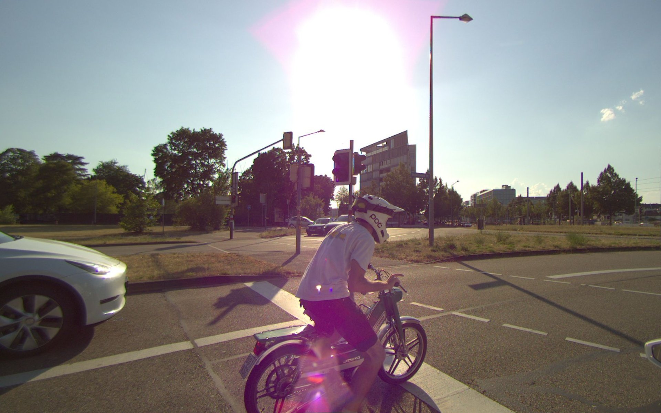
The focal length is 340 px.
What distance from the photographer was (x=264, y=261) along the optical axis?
9.34 meters

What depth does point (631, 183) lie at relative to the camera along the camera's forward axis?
235 ft

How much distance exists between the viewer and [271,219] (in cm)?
6393

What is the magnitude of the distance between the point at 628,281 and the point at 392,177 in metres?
65.9

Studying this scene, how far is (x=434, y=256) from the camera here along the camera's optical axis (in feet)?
35.2

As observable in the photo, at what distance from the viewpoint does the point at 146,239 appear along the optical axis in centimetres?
1948

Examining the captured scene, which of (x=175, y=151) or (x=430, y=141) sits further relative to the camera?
(x=175, y=151)

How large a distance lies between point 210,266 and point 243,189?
206 feet

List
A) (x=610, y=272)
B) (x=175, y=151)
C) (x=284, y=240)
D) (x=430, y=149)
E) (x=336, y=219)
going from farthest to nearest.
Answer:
(x=175, y=151) > (x=284, y=240) > (x=430, y=149) > (x=610, y=272) > (x=336, y=219)

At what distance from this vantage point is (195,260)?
9204mm

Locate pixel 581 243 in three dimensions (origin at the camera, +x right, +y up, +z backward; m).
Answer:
(10.48, -1.40, -14.27)

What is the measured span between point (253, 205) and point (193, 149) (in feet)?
59.0

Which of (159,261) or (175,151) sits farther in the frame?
(175,151)

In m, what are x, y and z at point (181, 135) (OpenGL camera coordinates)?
(-30.37, 14.18, -68.04)

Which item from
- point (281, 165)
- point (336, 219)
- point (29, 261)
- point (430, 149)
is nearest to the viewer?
point (336, 219)

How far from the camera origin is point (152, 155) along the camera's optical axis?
7121 cm

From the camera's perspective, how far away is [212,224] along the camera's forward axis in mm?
35143

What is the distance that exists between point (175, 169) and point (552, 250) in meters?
71.6

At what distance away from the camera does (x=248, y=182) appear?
2672 inches

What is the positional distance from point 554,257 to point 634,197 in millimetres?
91915

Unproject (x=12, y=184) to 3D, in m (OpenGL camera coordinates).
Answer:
(-63.12, 4.51, -66.66)

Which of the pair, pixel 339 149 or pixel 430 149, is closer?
pixel 339 149

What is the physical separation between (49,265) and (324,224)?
3.01m
